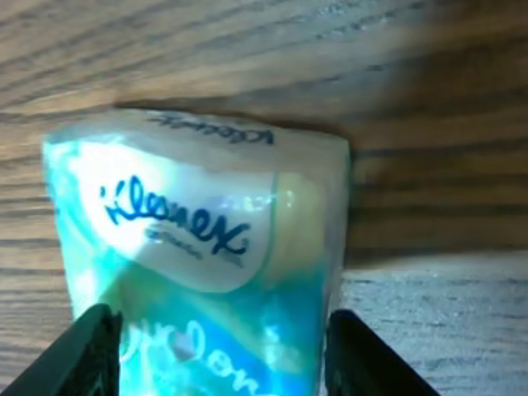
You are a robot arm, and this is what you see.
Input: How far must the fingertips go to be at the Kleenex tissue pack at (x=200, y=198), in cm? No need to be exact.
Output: 3 cm
